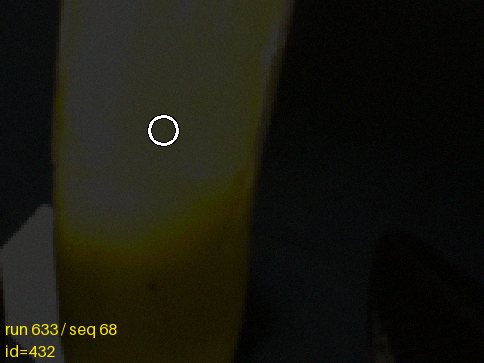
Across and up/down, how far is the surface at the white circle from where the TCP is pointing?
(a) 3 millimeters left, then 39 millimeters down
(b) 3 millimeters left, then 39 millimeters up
b
